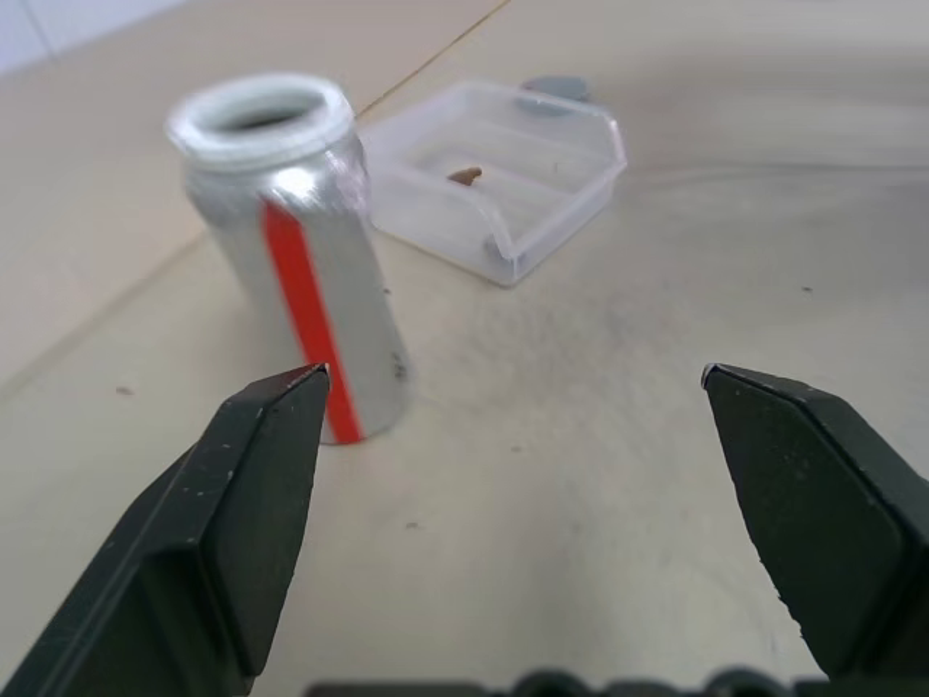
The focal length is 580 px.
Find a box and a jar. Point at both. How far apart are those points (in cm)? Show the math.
Box: pixel (501, 170), depth ~ 28.6 cm
Jar: pixel (298, 256), depth ~ 14.4 cm
Gap in the image plane ~ 9.0 cm
Depth gap = 28.6 - 14.4 = 14.2 cm
Straight-line distance = sqrt(gap in the image plane**2 + depth gap**2) = sqrt(9.0**2 + 14.2**2) = 16.8 cm
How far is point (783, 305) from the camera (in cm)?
21.1
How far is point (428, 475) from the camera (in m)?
0.172
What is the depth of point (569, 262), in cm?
23.7
